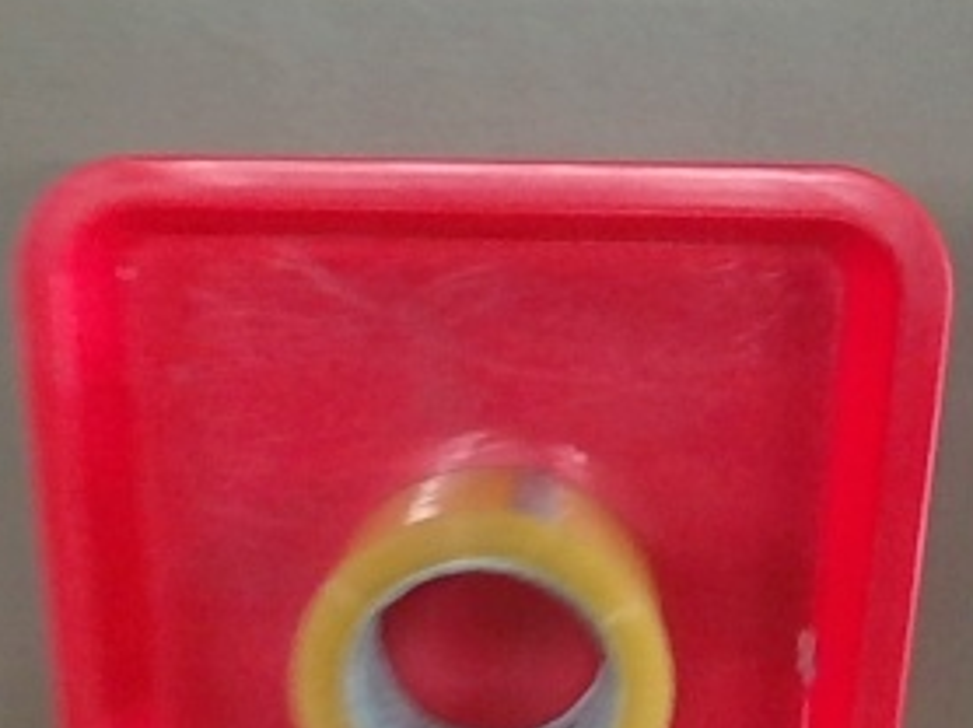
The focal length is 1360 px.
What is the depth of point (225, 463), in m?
0.434
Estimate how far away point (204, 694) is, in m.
0.461
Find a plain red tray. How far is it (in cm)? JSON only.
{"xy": [274, 341], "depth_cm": 41.9}
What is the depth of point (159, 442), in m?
0.433
